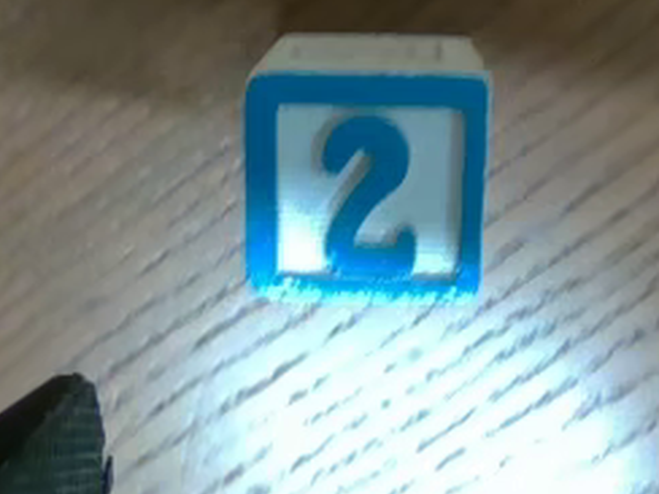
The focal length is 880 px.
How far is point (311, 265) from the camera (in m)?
0.109
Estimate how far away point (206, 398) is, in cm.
14.7
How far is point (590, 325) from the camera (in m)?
0.143
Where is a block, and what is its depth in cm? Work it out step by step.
Pixel: (371, 106)
Edge pixels: (247, 168), (484, 168)
Size in pixels = 484 − 247 = 237 px
Physical size ≈ 2.9 cm
Depth = focal length × physical size ÷ size in pixels = 880 × 2.9 ÷ 237 = 10.8 cm
